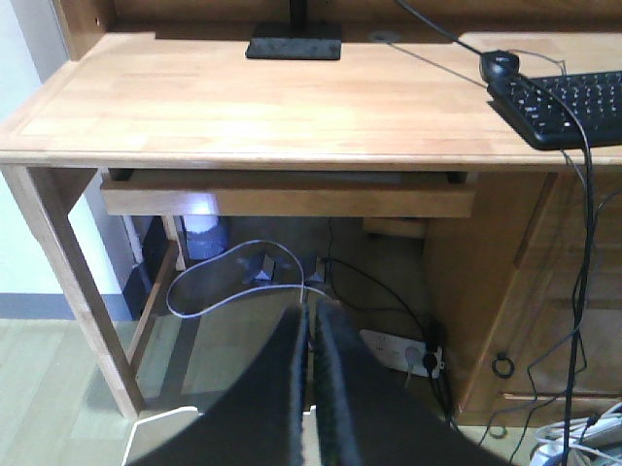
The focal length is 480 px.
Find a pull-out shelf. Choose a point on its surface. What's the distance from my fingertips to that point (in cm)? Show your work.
Where the fingertips would meet: at (313, 337), depth ≈ 12.0 cm
Pull-out shelf: at (287, 192), depth ≈ 67.6 cm
Forward = object depth − fingertip depth = 67.6 − 12.0 = 55.6 cm
Right of the fingertips ≈ -3.7 cm
Down from the fingertips ≈ -6.5 cm
Straight-line distance = √(forward² + right² + down²) = √(55.6² + (-3.7)² + (-6.5)²) = 56.1 cm
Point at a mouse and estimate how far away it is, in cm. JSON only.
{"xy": [499, 66], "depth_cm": 77.6}
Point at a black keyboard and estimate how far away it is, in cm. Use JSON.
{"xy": [573, 101], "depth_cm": 67.5}
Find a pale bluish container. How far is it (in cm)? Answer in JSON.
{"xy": [202, 227], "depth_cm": 148.9}
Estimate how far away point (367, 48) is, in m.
0.909
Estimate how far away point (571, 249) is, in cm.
75.2
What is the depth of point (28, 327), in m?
1.308
